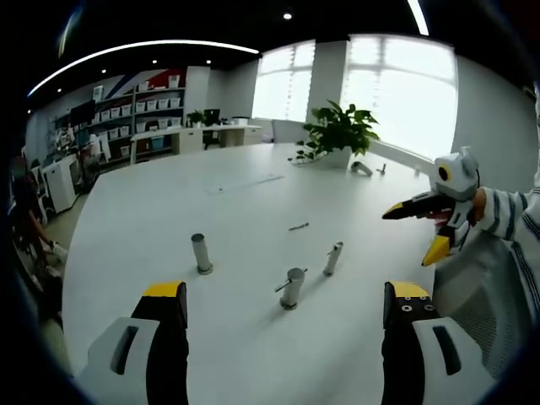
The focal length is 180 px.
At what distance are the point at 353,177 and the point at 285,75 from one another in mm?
3529

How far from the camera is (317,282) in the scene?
0.262 metres

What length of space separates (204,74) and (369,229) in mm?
6052

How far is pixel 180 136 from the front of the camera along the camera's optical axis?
7.619 feet

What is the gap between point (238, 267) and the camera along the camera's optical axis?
0.895 ft

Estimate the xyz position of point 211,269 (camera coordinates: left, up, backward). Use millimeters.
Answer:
(112, -99, -254)

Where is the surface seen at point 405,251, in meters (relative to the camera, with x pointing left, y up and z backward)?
(-0.291, -0.104, -0.344)

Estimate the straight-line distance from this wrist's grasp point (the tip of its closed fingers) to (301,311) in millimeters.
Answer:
131

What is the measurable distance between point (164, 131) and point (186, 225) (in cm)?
303.2

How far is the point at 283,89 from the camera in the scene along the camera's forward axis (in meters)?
3.254

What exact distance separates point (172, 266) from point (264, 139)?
378.7cm

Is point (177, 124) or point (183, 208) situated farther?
point (177, 124)

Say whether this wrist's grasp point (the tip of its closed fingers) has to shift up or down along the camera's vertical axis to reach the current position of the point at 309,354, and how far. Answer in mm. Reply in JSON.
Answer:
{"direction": "down", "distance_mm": 116}

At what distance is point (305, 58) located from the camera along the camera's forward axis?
2.620m

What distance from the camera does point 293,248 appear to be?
32.9 cm

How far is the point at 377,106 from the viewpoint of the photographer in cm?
204.9

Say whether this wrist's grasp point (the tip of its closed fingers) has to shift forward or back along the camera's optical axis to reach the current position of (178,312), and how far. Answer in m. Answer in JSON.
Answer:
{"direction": "back", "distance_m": 0.048}

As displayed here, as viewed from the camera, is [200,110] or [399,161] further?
[200,110]

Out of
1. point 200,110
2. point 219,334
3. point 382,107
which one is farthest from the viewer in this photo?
point 200,110

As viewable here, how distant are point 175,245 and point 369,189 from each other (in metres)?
0.707

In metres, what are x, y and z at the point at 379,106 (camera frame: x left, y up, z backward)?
(-1.400, 1.454, -2.029)

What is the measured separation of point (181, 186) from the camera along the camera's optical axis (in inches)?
20.29

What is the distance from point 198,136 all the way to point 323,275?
293.4cm

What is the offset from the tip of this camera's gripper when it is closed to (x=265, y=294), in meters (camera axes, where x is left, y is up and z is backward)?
(0.028, -0.066, -0.117)

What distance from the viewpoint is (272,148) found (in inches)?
45.59

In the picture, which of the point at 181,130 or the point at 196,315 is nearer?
the point at 196,315

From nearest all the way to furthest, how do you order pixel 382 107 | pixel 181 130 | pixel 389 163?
pixel 389 163, pixel 382 107, pixel 181 130
